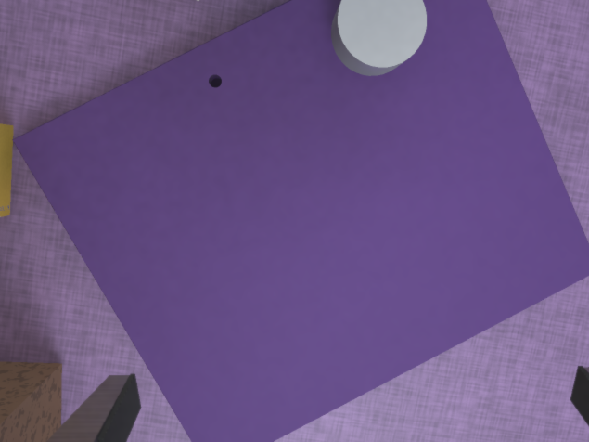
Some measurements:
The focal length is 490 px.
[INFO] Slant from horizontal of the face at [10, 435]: 90 deg
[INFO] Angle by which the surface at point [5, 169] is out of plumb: 0 deg
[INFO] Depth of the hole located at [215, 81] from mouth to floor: 0.9cm
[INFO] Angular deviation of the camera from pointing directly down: 8 deg
